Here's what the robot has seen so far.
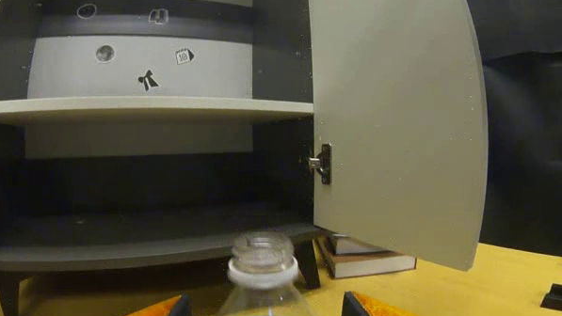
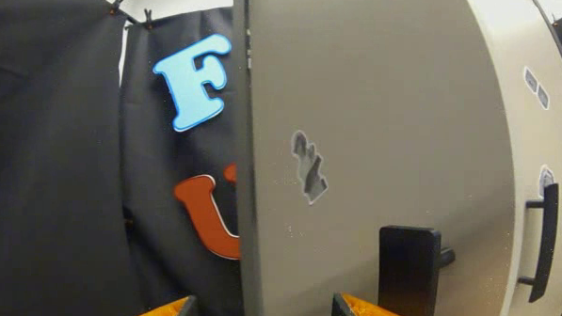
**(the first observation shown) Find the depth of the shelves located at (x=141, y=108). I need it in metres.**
0.304 meters

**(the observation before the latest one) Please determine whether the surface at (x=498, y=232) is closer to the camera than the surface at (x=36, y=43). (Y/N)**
N

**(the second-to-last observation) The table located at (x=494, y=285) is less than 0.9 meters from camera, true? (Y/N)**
Y

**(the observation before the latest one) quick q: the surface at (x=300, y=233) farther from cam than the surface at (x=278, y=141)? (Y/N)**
N

